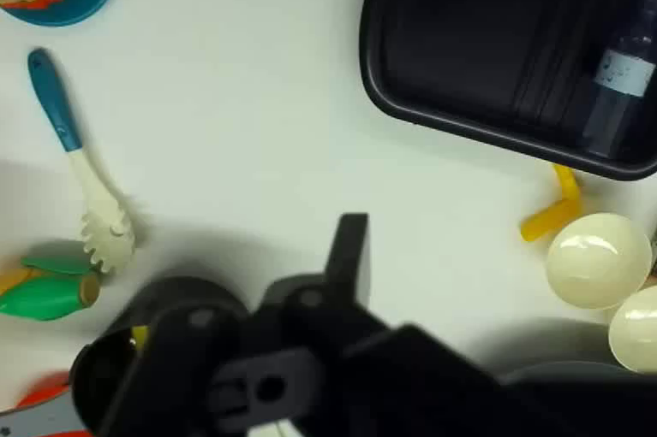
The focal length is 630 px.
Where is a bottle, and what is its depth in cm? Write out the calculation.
Location: (630, 59)
Edge pixels: (599, 64), (648, 82)
Span in pixels = sqrt((648 - 599)**2 + (82 - 64)**2) = 52 px
Real span ~ 3.6 cm
Distance = focal length * real span / span in pixels = 630 * 3.6 / 52 = 43.6 cm
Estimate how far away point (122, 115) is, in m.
0.461
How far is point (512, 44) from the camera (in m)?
0.459
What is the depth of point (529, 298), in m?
0.525
